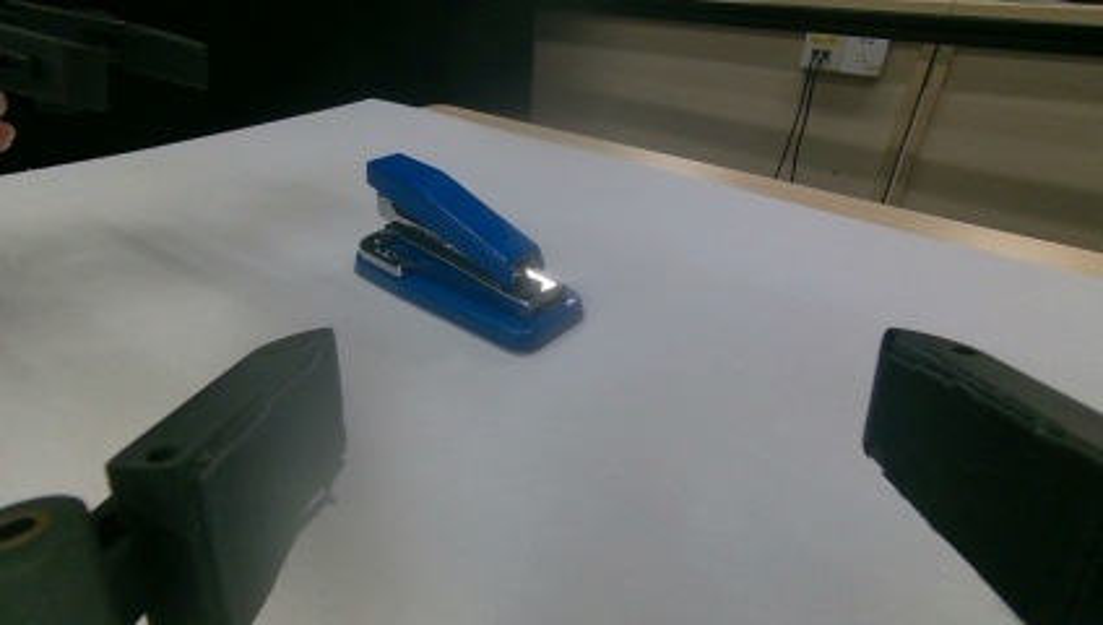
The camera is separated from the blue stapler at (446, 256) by 0.29m.
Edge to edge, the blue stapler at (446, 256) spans 0.06m.
